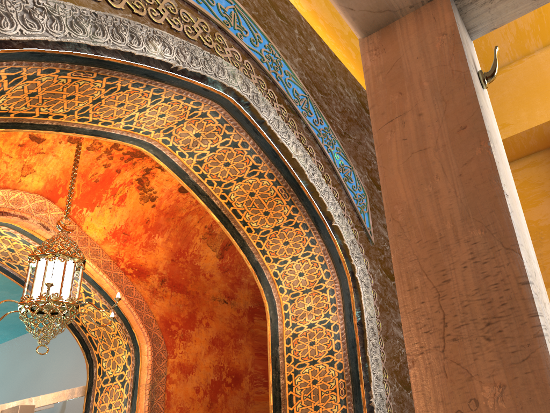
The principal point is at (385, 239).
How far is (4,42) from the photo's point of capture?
2289 millimetres

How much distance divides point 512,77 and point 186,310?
6.06 m

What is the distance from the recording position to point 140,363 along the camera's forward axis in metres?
5.96

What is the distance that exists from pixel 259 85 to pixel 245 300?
459cm

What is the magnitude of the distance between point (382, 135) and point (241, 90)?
10.7ft

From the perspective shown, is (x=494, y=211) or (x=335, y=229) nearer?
(x=494, y=211)

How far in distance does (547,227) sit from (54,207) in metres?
6.48

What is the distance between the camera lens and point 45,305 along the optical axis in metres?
4.09

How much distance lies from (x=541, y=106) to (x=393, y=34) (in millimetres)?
6193

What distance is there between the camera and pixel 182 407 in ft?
20.5

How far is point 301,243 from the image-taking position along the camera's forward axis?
4.90 metres

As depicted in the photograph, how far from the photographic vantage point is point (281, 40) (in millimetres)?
5076

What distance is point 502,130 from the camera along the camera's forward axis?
6904mm

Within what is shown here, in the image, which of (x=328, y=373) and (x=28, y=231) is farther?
(x=28, y=231)

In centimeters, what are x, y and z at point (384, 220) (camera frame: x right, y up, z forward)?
(-1, 25, 622)

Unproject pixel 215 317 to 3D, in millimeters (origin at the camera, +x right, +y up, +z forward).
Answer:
(-2679, -1235, 7280)

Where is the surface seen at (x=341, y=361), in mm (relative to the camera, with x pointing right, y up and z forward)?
(-420, -1219, 4584)

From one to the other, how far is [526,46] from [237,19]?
177 inches

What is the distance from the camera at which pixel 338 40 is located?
6.47 m

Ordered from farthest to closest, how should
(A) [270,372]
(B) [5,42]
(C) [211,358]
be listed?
(C) [211,358], (A) [270,372], (B) [5,42]

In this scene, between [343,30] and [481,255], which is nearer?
[481,255]

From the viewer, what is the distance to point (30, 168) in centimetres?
509

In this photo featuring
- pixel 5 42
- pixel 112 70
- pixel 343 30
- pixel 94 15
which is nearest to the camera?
pixel 5 42
